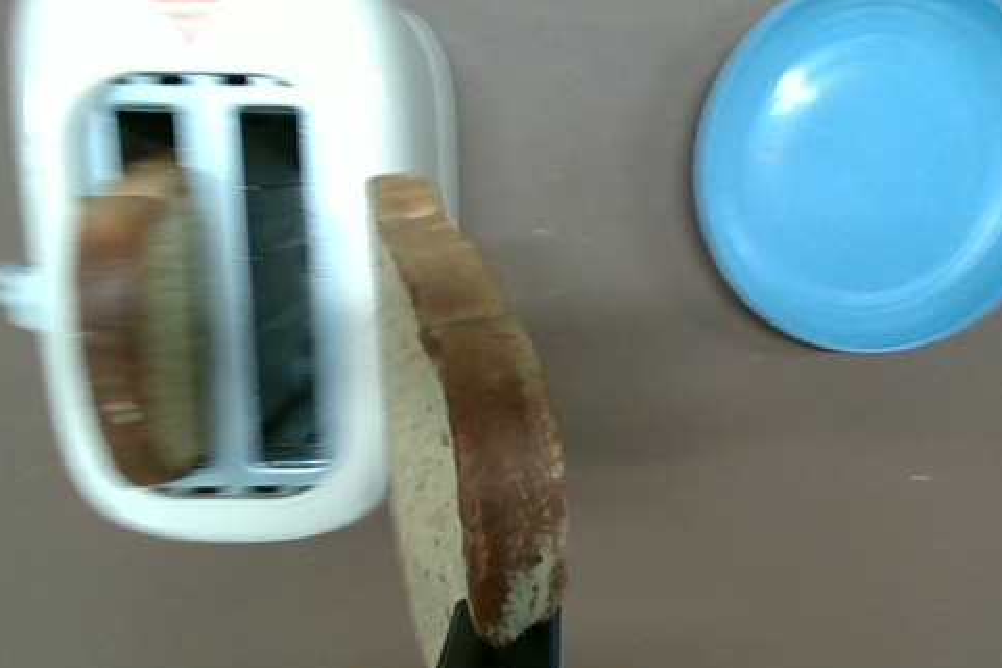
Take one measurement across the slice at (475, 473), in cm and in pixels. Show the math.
Real size: about 7.6 cm
Opposite edges: (453, 228), (491, 642)
Apparent size = sqrt((491 - 453)^2 + (642 - 228)^2) = 416 px
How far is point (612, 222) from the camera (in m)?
0.442
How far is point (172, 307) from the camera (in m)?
0.262
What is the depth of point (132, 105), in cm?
27.1
